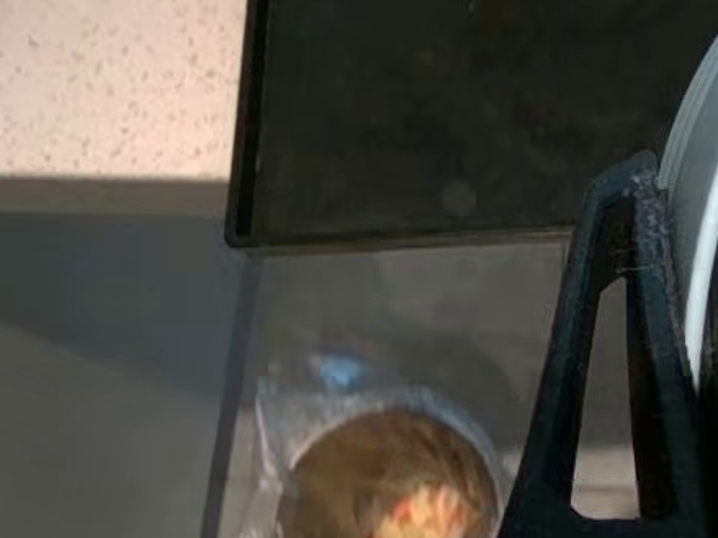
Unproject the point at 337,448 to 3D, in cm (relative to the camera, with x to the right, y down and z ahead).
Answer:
(-1.6, 16.4, 99.5)

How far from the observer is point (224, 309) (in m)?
1.172

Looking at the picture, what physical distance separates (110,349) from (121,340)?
0.78 inches

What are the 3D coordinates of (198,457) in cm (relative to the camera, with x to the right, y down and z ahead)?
(-15.4, 18.9, 112.6)

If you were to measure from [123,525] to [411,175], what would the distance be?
2.157 feet

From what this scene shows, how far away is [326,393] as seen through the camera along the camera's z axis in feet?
3.171

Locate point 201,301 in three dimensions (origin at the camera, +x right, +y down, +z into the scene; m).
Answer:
(-0.149, 0.033, 1.107)

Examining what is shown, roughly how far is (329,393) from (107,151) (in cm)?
54.2

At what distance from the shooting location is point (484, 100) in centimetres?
42.0

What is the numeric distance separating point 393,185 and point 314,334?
2.938ft

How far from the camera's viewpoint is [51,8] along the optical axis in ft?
1.589

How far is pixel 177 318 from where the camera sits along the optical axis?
1.057 m

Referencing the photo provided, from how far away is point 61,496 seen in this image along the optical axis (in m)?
0.879

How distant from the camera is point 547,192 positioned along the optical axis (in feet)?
1.315

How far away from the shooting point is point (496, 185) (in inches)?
15.95

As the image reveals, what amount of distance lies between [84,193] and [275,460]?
1.654ft

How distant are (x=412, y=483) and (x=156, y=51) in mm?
715

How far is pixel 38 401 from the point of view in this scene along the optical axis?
32.90 inches
